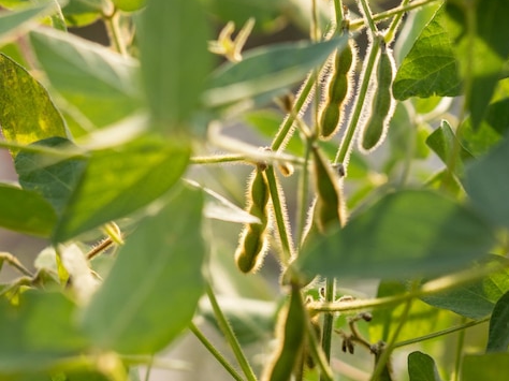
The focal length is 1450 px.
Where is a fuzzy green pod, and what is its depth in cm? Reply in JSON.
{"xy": [380, 103], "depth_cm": 71.1}
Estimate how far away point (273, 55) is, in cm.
56.9
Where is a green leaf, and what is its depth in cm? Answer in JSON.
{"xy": [402, 239], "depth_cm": 54.6}
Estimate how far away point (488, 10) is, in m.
0.607
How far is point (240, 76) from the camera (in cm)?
57.4
